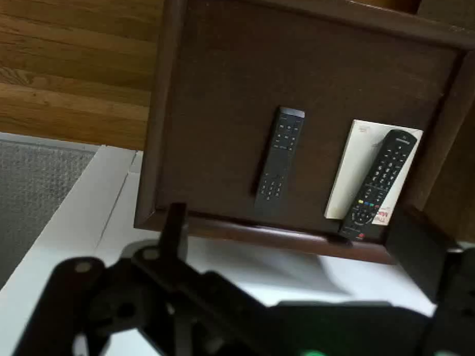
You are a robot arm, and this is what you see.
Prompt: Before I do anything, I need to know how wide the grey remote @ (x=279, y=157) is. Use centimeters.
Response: 4.8 cm

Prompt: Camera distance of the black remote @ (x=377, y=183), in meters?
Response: 0.650 m

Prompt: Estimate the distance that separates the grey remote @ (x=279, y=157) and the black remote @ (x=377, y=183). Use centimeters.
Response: 17.6 cm

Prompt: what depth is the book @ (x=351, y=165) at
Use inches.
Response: 26.1 in

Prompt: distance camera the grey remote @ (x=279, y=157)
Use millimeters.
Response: 635 mm

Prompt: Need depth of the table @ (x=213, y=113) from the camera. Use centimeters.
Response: 61.8 cm

